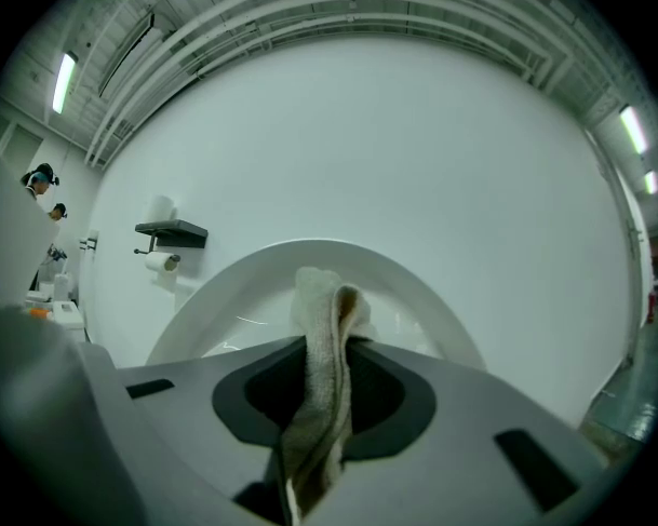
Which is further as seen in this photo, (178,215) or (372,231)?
(178,215)

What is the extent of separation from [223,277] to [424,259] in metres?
0.322

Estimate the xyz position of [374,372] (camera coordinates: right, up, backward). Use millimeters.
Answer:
(22, -54, -71)

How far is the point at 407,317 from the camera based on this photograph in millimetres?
155

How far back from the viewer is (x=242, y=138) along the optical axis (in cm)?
40.9

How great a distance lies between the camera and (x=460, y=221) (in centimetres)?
28.4

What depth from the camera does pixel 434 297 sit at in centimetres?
12.5

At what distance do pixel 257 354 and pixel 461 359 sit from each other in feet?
0.544

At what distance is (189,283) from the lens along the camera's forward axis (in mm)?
361

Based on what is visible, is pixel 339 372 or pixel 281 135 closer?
pixel 339 372

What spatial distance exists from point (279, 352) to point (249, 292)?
0.369 feet

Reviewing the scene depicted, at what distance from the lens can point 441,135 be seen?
0.318m

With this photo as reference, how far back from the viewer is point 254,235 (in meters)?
0.344

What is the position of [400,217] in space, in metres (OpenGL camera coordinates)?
(0.142, 0.090, -0.303)

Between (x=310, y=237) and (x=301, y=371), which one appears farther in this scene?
(x=310, y=237)

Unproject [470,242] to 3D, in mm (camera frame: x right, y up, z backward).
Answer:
(294, 41, -276)

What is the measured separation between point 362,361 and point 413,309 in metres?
0.098

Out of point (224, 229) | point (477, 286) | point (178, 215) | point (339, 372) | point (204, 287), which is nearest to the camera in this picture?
point (339, 372)

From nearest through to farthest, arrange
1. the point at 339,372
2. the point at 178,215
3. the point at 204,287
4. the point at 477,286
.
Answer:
the point at 339,372 → the point at 204,287 → the point at 477,286 → the point at 178,215

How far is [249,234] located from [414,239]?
0.353 metres

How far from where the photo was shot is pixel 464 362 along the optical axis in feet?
0.359

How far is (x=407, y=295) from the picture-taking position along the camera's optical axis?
0.149 m

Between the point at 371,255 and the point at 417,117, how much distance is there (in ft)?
1.633
